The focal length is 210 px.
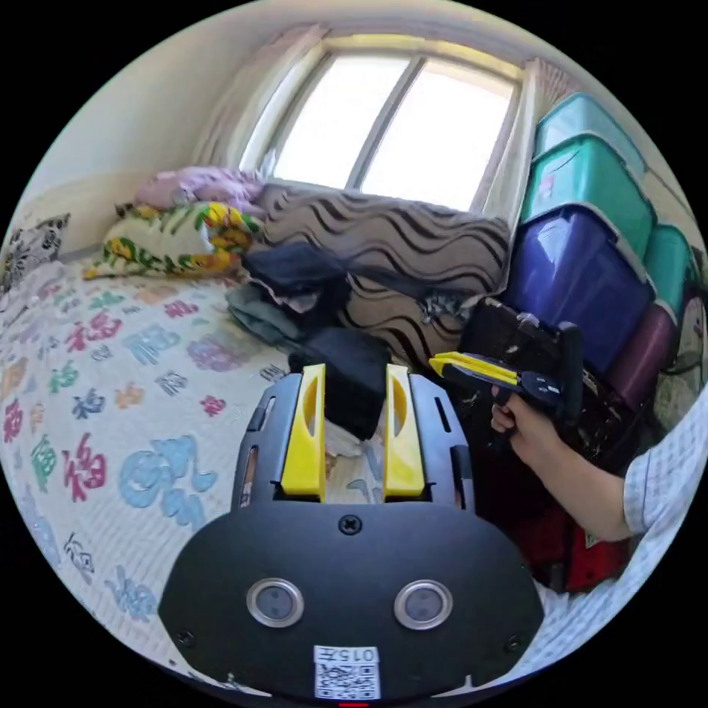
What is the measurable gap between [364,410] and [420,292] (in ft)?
2.111

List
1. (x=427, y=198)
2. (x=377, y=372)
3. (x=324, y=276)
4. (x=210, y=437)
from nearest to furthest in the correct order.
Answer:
(x=210, y=437), (x=377, y=372), (x=324, y=276), (x=427, y=198)

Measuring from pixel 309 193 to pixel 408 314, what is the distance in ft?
2.747

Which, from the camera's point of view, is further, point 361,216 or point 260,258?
point 361,216

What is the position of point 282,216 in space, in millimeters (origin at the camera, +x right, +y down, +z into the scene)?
(-391, -750, 968)

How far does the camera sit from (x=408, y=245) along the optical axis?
807 mm

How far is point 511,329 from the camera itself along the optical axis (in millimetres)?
468

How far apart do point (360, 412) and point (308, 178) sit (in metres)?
1.784

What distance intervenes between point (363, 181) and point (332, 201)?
0.582m

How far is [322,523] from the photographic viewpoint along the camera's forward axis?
0.147 feet

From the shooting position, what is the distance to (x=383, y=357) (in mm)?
625

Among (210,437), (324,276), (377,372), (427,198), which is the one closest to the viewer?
(210,437)

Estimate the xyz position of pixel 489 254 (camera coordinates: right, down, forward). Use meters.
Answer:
(0.555, -0.413, 0.702)

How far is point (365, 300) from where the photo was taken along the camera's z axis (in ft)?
3.006

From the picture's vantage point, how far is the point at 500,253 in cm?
69.0

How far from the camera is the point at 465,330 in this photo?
0.825 metres

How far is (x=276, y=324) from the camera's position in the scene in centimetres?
68.6

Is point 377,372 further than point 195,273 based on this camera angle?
No

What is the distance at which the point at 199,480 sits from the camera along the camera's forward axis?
25.7 centimetres

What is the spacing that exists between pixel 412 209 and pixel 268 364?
854 mm

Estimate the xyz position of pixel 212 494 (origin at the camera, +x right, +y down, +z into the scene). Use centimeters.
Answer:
(-23.5, 22.7, 24.9)

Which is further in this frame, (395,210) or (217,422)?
(395,210)

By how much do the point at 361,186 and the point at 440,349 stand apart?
4.139ft
